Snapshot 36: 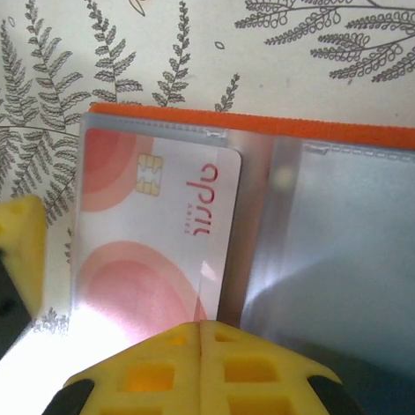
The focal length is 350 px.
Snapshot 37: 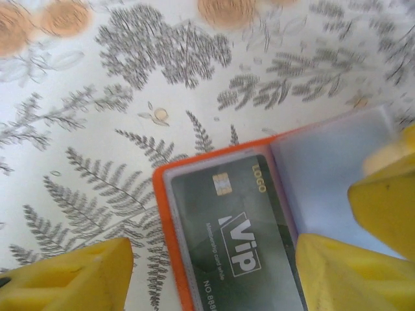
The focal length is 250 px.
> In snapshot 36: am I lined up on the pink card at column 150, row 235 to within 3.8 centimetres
Yes.
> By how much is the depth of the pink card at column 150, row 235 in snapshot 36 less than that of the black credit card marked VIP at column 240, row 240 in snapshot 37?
3.0 centimetres.
